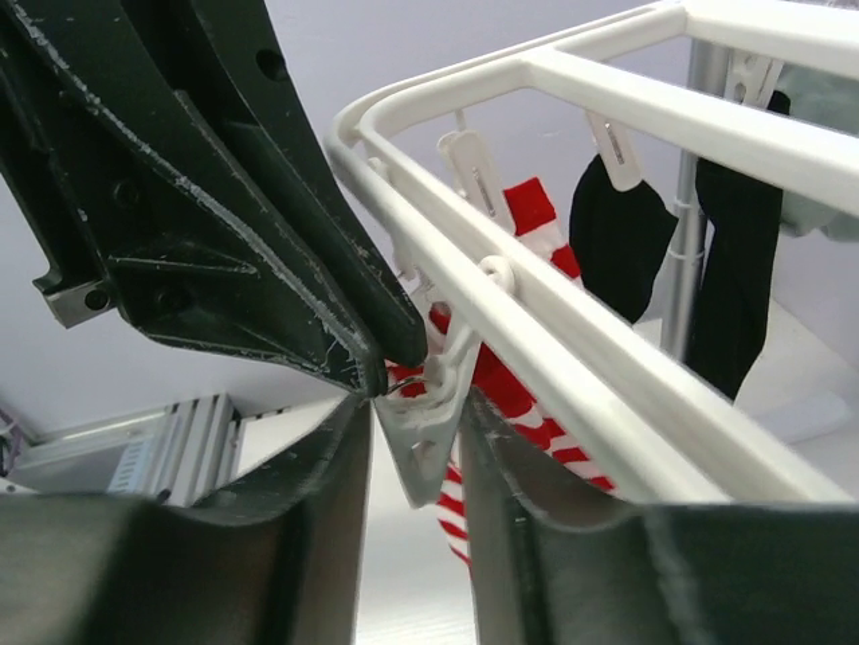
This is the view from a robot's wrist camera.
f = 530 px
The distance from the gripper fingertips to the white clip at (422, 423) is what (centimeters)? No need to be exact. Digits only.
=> 2
